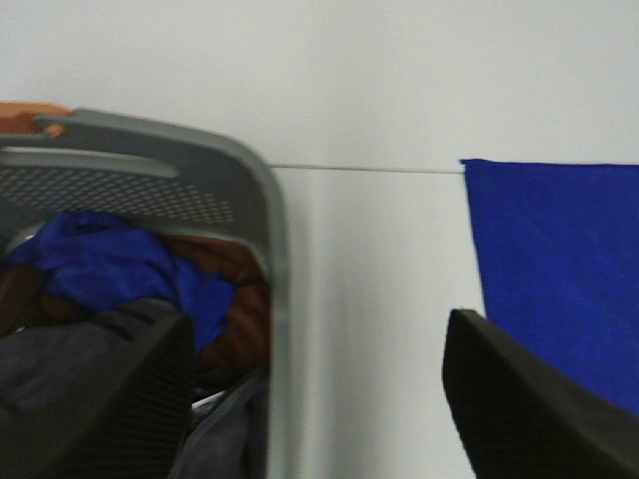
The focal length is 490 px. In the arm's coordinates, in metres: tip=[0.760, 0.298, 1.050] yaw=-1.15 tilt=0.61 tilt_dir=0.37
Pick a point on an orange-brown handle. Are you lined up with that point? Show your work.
Orange-brown handle: at (16, 115)
Spot straight below the gripper: (293, 342)
Error right in the picture ~ -0.156 m
Error up in the picture ~ 0.118 m
Picture right, in the arm's axes = (cos(yaw), sin(yaw)) = (cos(-1.15), sin(-1.15)) = (0.408, -0.913)
Picture up, in the arm's axes = (-sin(yaw), cos(yaw)) = (0.913, 0.408)
Move = error right * picture right + error up * picture up = -0.156 * (0.408, -0.913) + 0.118 * (0.913, 0.408) = (0.044, 0.191) m
Target = tip + move = (0.760, 0.298) + (0.044, 0.191) = (0.804, 0.489) m
Length of the move = sqrt(0.044**2 + 0.191**2) = 0.196 m
Lined up (within 0.02 m)? 0.196 >= 0.02, so no
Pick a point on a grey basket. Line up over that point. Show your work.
Grey basket: at (172, 179)
Spot straight below the gripper: (293, 342)
Error right in the picture ~ -0.091 m
Error up in the picture ~ 0.111 m
Picture right, in the arm's axes = (cos(yaw), sin(yaw)) = (cos(-1.15), sin(-1.15)) = (0.408, -0.913)
Picture up, in the arm's axes = (-sin(yaw), cos(yaw)) = (0.913, 0.408)
Move = error right * picture right + error up * picture up = -0.091 * (0.408, -0.913) + 0.111 * (0.913, 0.408) = (0.064, 0.128) m
Target = tip + move = (0.760, 0.298) + (0.064, 0.128) = (0.824, 0.426) m
Length of the move = sqrt(0.064**2 + 0.128**2) = 0.143 m
Lined up before moving (within 0.02 m)? 0.143 >= 0.02, so no
